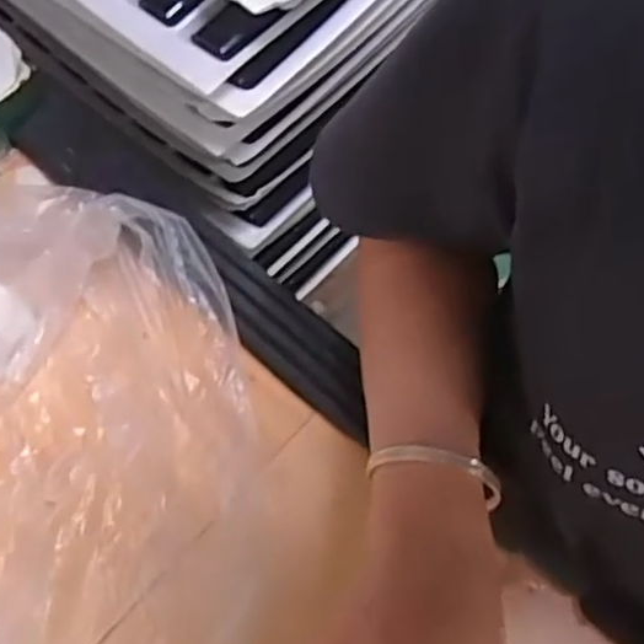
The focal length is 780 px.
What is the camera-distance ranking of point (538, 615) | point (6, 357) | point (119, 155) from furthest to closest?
point (119, 155) > point (6, 357) > point (538, 615)

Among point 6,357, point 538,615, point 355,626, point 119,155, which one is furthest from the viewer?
point 119,155

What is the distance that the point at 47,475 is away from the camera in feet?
1.478

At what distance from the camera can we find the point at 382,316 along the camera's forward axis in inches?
15.45

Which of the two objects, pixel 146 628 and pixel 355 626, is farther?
pixel 146 628

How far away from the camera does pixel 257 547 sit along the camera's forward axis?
445 mm

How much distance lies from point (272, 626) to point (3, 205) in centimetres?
29.7

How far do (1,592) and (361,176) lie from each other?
11.62 inches

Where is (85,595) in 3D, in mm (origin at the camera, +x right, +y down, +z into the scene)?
(-131, 150, 432)

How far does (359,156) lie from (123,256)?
0.634ft

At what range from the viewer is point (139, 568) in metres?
0.436

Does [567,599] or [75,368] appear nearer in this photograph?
[567,599]

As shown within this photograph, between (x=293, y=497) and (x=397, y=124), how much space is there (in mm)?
230

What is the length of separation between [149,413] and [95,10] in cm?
24.1

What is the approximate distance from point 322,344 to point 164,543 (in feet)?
0.475

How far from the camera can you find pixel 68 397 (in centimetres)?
47.3

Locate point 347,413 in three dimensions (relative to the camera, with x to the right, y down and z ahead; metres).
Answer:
(0.014, 0.053, 0.461)

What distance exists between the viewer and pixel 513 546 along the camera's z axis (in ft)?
1.413

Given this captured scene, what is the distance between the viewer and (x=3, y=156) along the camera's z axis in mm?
539

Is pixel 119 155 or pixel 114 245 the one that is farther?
pixel 119 155

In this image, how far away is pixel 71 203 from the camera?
460 mm

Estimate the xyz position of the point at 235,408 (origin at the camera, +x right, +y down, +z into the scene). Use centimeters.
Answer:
(-5.2, 5.1, 46.0)

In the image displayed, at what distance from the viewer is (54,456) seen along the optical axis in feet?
1.509
